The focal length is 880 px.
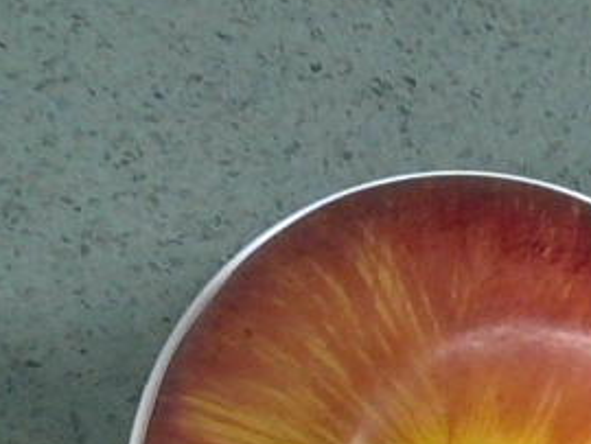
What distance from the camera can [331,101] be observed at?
8.99 inches

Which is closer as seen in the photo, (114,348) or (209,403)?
(209,403)

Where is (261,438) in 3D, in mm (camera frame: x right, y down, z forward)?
(-3, 19, 77)

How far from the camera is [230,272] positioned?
3.76 inches

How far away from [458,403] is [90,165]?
0.506 feet

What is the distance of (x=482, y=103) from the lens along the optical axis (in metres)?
0.23

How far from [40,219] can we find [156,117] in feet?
0.13

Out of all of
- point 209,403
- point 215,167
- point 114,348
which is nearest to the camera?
point 209,403

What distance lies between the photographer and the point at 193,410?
0.08m

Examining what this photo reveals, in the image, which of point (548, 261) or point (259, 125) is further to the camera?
point (259, 125)

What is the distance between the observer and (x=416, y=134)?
0.23 metres

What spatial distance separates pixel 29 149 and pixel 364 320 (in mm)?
154

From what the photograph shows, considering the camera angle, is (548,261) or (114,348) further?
(114,348)

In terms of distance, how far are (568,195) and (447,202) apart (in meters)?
0.01

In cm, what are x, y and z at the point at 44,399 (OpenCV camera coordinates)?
(-5.2, 3.7, 18.5)

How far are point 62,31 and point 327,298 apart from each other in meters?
0.17

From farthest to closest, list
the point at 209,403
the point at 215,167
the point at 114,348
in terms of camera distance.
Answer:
1. the point at 215,167
2. the point at 114,348
3. the point at 209,403

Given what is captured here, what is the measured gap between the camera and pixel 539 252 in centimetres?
8.1

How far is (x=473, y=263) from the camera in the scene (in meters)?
0.08

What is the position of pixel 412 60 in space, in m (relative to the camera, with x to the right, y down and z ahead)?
(0.031, -0.042, 0.237)

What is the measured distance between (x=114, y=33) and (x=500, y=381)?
179mm

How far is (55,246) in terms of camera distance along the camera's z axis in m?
0.20

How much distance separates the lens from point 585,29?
24.3 cm
